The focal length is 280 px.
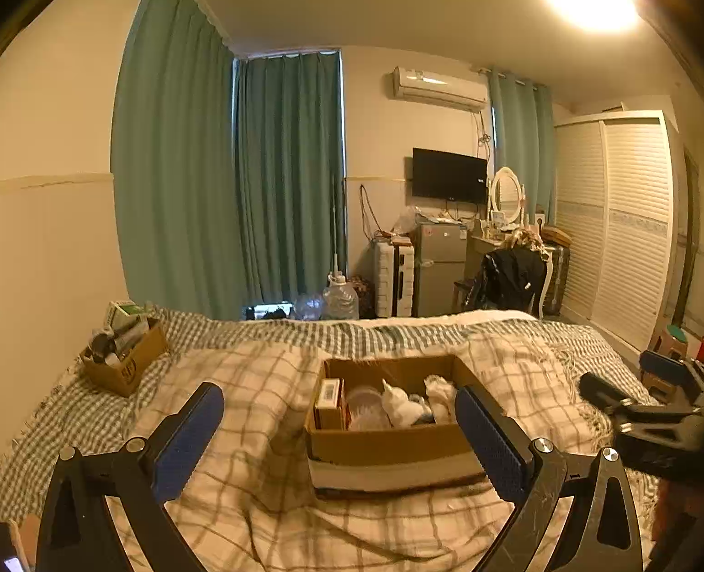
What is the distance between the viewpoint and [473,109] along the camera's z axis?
2.164 m

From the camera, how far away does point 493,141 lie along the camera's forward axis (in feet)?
7.397

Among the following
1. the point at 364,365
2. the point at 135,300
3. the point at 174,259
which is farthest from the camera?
the point at 174,259

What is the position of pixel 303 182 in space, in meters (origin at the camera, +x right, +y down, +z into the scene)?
(-0.411, -0.896, 2.289)

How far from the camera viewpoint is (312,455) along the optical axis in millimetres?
245

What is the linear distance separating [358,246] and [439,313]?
35.77 inches

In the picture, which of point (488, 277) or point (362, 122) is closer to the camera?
point (488, 277)

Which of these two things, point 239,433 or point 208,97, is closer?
point 239,433

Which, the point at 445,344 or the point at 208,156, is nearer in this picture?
the point at 445,344

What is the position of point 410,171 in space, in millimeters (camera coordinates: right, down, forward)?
(515, -1015, 2303)

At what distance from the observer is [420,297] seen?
7.193 feet

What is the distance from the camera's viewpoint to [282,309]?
2340 mm

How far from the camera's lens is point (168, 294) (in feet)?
3.734

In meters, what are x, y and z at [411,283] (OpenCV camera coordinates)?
(0.458, -0.018, 2.127)

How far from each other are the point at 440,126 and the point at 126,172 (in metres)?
2.426

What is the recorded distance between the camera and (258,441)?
31.6cm

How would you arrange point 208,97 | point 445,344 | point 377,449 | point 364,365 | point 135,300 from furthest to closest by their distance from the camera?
point 208,97 → point 135,300 → point 445,344 → point 364,365 → point 377,449

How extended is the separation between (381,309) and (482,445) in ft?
6.960

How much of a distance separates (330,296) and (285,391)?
147.8 cm

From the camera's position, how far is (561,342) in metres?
0.575

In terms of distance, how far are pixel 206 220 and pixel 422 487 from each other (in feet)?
5.989

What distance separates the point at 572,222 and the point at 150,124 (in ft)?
11.087

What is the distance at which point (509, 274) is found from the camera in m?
1.396
